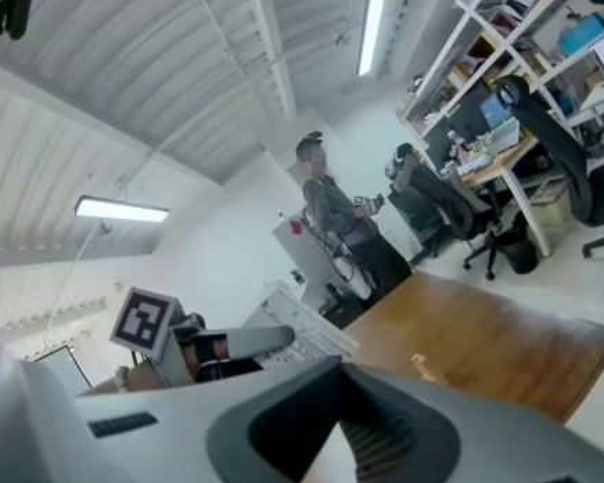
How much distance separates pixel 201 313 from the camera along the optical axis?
309.4cm

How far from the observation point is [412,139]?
2.71 m

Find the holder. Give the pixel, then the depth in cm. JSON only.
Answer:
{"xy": [425, 370], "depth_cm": 22.9}

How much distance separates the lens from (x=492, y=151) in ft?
3.71

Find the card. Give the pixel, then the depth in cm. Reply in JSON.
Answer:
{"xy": [308, 330], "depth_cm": 24.3}

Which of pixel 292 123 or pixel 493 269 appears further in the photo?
pixel 292 123

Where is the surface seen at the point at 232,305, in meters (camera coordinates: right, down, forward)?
(-1.048, 0.926, 3.030)

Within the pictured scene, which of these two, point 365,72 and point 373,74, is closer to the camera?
point 365,72

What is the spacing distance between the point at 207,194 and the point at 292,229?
1669mm

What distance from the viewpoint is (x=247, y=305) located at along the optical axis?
300.1 cm

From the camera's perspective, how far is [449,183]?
3.941ft

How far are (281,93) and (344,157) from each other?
1.14 metres

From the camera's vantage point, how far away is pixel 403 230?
102.52 inches

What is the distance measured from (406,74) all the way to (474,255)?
3.14m

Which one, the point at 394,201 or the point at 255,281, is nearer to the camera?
the point at 394,201

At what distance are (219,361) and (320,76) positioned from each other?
3.36 meters

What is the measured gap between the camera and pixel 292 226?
7.802 ft

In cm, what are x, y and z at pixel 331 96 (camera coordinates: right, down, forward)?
(39.5, -230.2, 294.2)

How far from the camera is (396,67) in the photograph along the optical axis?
2658mm
